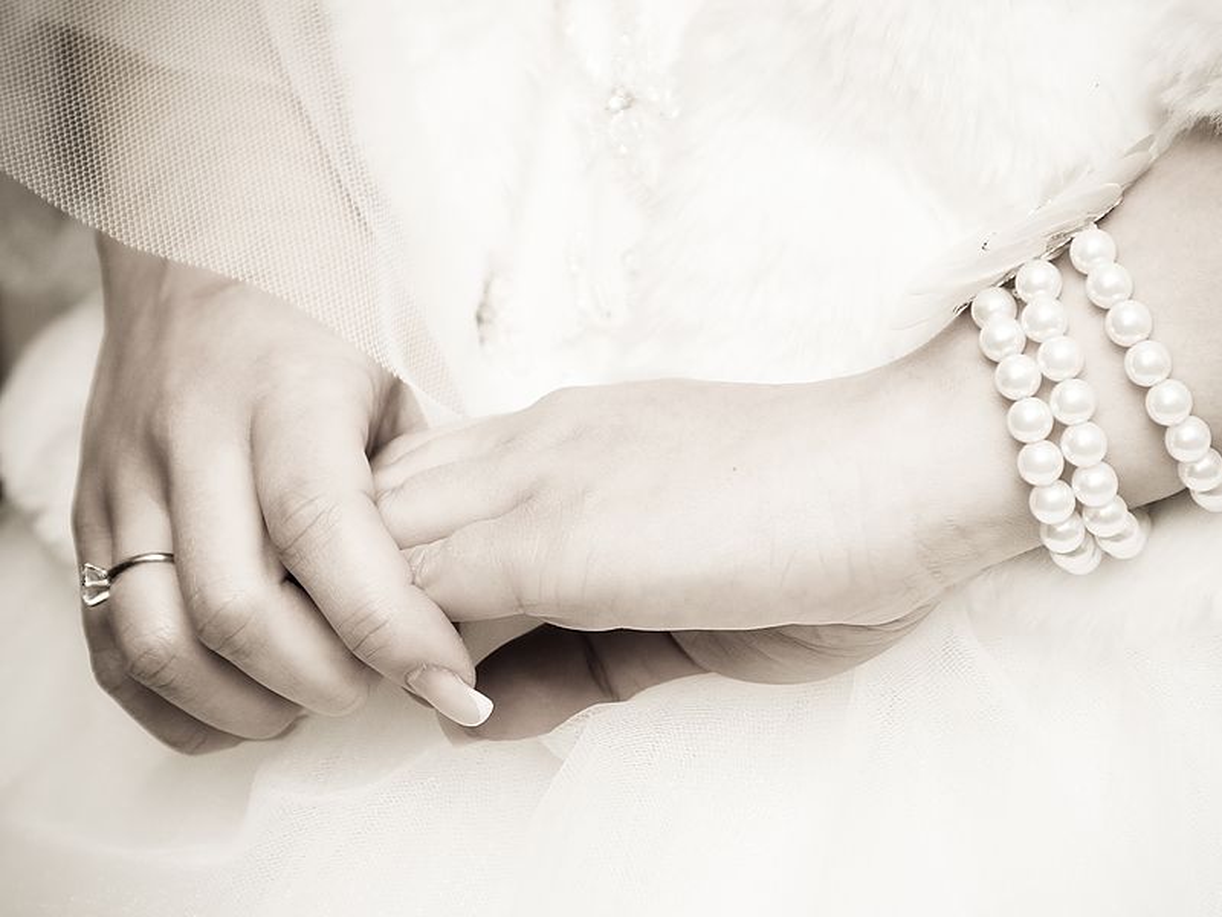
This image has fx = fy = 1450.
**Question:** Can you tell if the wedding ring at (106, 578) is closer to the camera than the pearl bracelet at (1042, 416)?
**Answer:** No

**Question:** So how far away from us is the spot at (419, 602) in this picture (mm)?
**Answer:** 267 millimetres

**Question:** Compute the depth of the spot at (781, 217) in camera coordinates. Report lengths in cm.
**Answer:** 28.3 centimetres

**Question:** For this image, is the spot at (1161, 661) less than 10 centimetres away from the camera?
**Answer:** No

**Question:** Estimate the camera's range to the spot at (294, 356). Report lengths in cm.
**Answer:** 29.5 centimetres

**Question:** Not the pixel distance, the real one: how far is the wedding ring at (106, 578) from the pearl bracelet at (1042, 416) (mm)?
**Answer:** 191 millimetres

